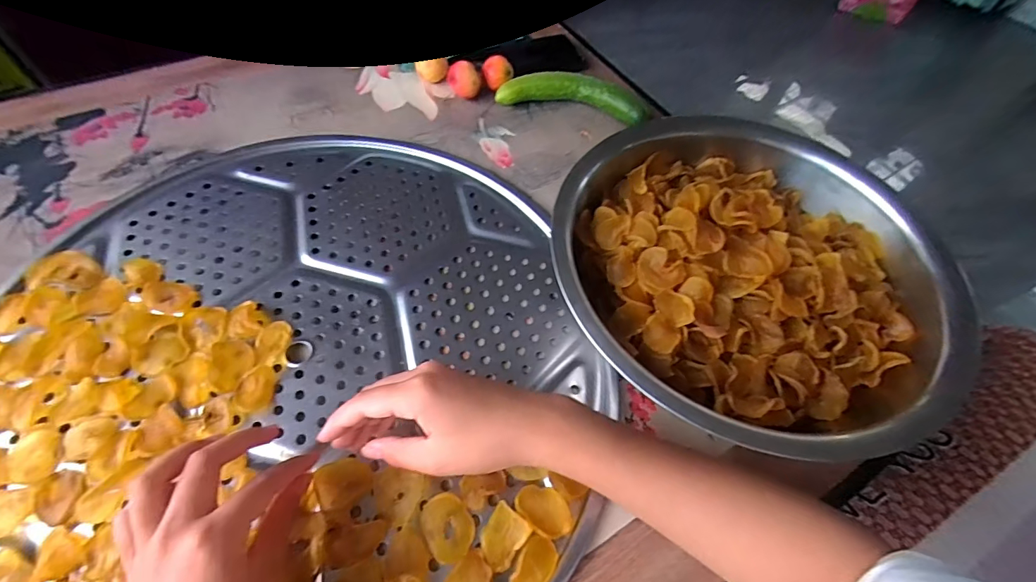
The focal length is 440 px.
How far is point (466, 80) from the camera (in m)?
0.532
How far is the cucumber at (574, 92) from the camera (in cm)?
55.0
